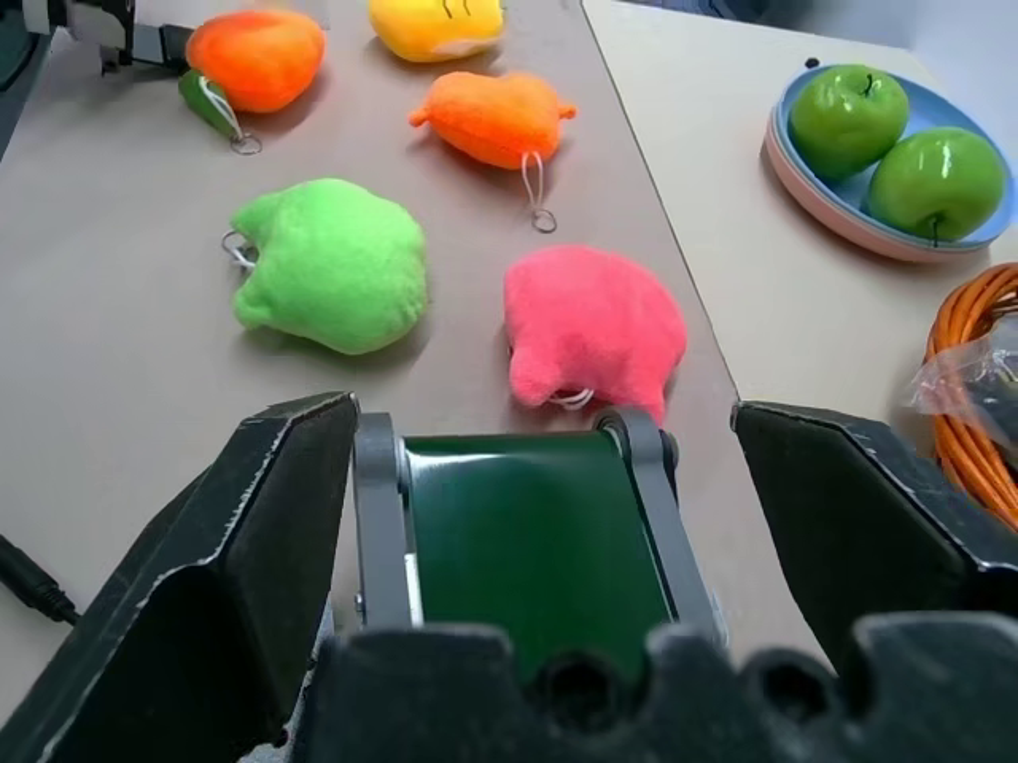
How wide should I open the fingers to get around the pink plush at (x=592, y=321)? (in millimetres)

Best guess: 88 millimetres.

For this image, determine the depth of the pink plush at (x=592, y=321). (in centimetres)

Approximately 28.2 centimetres.

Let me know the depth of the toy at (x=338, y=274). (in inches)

The camera is 10.6 inches from the toy at (x=338, y=274).

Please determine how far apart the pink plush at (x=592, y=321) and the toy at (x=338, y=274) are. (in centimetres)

Estimated: 11.4 centimetres.

